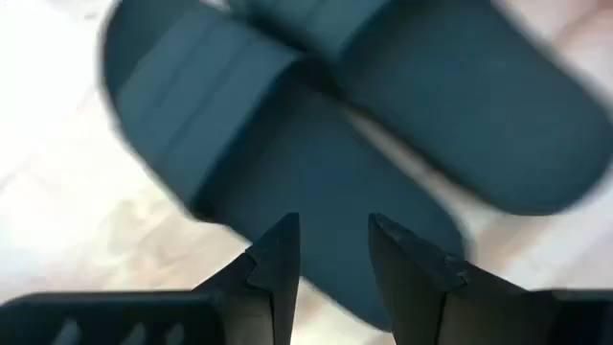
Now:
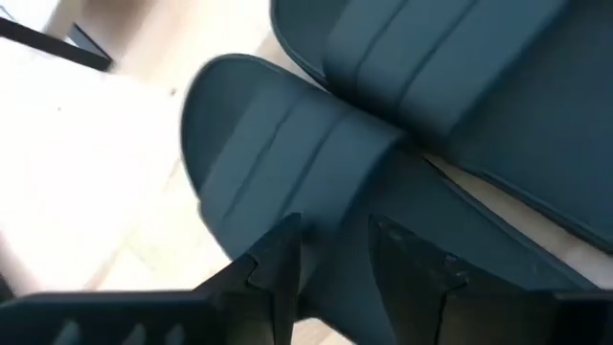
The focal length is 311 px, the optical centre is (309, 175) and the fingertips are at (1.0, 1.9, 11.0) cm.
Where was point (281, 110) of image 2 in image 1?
[197, 35]
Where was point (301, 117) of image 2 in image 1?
[216, 39]
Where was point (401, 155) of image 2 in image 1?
[303, 85]
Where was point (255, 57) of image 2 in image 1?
out of view
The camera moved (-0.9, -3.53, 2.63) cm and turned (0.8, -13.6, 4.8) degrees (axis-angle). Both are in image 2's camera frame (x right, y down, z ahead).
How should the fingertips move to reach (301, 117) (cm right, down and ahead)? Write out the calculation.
Same point in image 1: (216, 39)
Lens distortion: small
Corrected for the turn = (216, 39) rotated by (-0.8, 13.6, -4.8) degrees = (282, 55)
Parallax in y = 55 - 117 = -62 px
Pixels from centre = 55 - 175 = -120 px
Depth = (focal length * move down - pixels from centre * move ahead) / parallax = (311 * (-3.53) - (-120) * 2.63) / (-62) = (-1097.83 - (-315.6)) / (-62) = -782.23 / (-62) = 12.6 cm
Right of the camera = (x - centre x) * depth / focal length = (301 - 309) * 12.6 / 311 = -0.3 cm
Down from the camera = (y - centre y) * depth / focal length = (117 - 175) * 12.6 / 311 = -2.3 cm
Offset = (right, down, depth) - fingertips = (-0.3, -2.3, 12.6) - (1.0, 1.9, 11.0) = (-1.3, -4.2, 1.6) cm
Would closing now pinch that exact spot? no
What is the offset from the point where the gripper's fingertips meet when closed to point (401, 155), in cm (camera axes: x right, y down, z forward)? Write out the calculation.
Same point in image 1: (303, 85)
Lens distortion: small
Corrected for the turn = (303, 85) rotated by (-0.8, 13.6, -4.8) degrees = (370, 86)
Parallax in y = 86 - 155 = -69 px
Pixels from centre = 86 - 175 = -89 px
Depth = (focal length * move down - pixels from centre * move ahead) / parallax = (311 * (-3.53) - (-89) * 2.63) / (-69) = (-1097.83 - (-234.07)) / (-69) = -863.76 / (-69) = 12.5 cm
Right of the camera = (x - centre x) * depth / focal length = (401 - 309) * 12.5 / 311 = 3.7 cm
Down from the camera = (y - centre y) * depth / focal length = (155 - 175) * 12.5 / 311 = -0.8 cm
Offset = (right, down, depth) - fingertips = (3.7, -0.8, 12.5) - (1.0, 1.9, 11.0) = (2.7, -2.7, 1.5) cm
Would closing now pinch that exact spot? no
